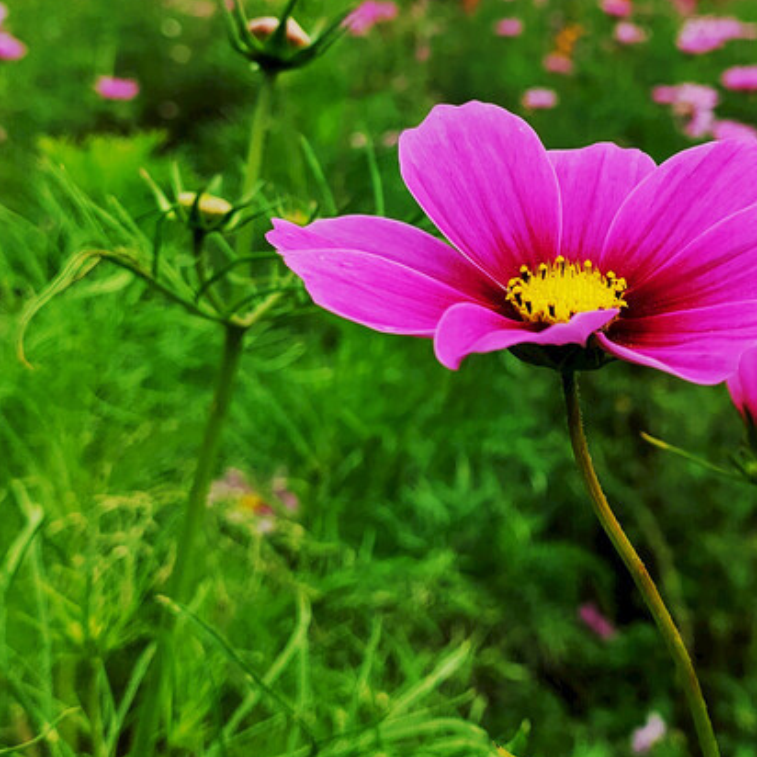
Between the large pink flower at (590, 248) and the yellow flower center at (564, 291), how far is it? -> 1.1 cm
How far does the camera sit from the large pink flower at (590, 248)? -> 15.4 cm
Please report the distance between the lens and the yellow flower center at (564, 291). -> 14.5 cm
